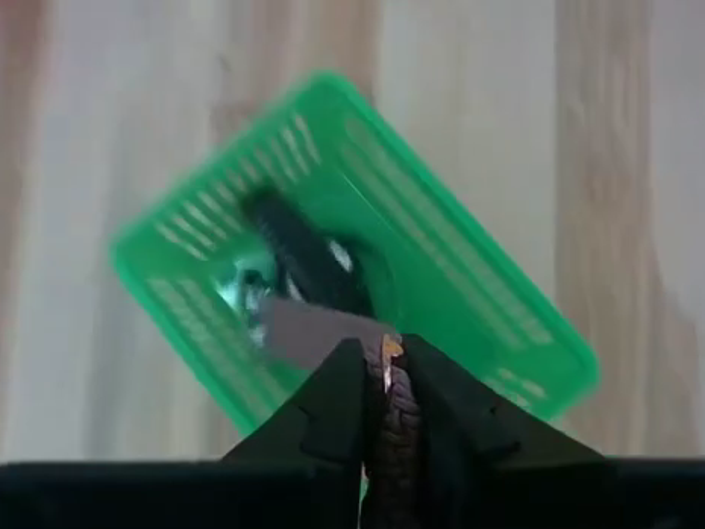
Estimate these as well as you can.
Tell me the distance from the viewpoint to the point at 273,64. [millimetres] Number only.
249
the dark clip at 299,253 vs the brown braided strap at 387,391, which is further away
dark clip
Distance from camera to the point at 607,350: does it exceed 100 mm?
Yes.
What depth does the camera see the point at 632,90 at in millimetres? Number only.
245
Depth estimate for the point at 68,46, please. [millimetres] Number only.
252
What's the camera's distance to the point at 572,149 in millimetres? Number only.
241
What's the camera depth reading for the point at 8,169 in millimetres? Number only.
244
Please tell me the depth of the point at 538,96 as seen from the camera. [millimetres] Number only.
245
